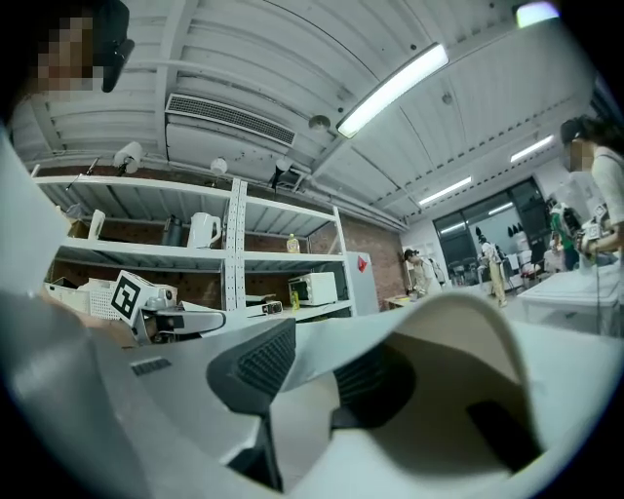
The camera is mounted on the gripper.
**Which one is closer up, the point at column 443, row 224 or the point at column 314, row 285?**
point at column 314, row 285

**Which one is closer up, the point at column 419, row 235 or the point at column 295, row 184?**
point at column 295, row 184

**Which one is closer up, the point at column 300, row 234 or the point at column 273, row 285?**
point at column 273, row 285

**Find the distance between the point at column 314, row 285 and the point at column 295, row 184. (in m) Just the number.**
1.35

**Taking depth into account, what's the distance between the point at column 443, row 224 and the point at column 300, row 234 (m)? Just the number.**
4.18

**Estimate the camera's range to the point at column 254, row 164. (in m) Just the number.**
1.46

